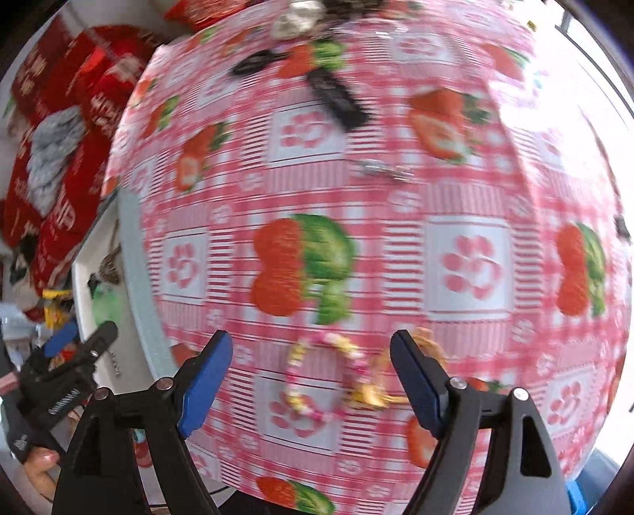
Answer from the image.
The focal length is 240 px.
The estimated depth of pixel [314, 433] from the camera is 6.6 inches.
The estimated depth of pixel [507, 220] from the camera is 5.3 inches.
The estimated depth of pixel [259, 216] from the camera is 7.8 inches.
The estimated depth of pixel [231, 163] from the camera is 8.4 inches.
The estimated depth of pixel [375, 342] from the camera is 6.3 inches.
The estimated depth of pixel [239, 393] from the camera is 7.5 inches.
